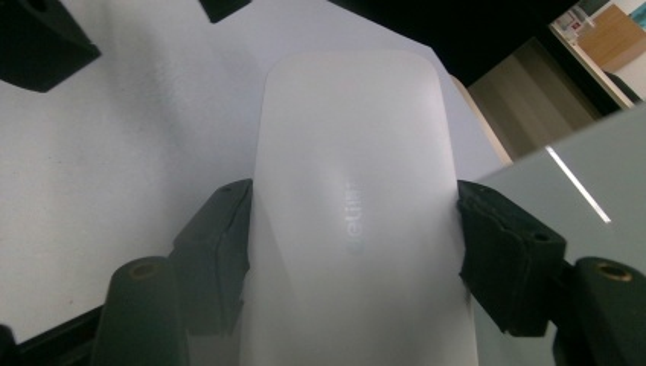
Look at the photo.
Now find how far the spot at column 108, row 121 is from the spot at column 275, row 272. In inches, please. A rough figure will do. Number only.
5
How much distance separates the camera from the spot at column 93, row 119, in inches? A rough figure will do. Number only.
6
Which of the spot at column 262, row 208 or the spot at column 204, row 48 is the shorter distance from the camera?
spot at column 262, row 208
How much distance separates the camera from the spot at column 108, row 121, in inches? A rough figure will do. Number only.
6
Estimate how far from the lens the spot at column 605, row 48 is. In inches, please. A rough figure will do. Number only.
53
What's the depth of the spot at column 275, row 272 in this frame, in inches? A rough figure will do. Number only.
3
Where along the depth axis is the spot at column 246, row 302, counting from the camera, in inches? A rough figure will do. Number only.
3
